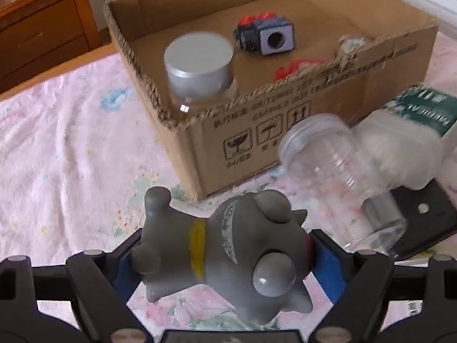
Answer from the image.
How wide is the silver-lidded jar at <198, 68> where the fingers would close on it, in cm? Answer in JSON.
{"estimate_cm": 3.7}

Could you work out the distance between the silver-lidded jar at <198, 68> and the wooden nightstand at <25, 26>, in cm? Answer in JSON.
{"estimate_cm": 98.7}

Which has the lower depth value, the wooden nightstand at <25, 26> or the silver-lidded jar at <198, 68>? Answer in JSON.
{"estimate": "silver-lidded jar"}

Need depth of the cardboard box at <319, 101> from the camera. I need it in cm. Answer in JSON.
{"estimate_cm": 23.6}

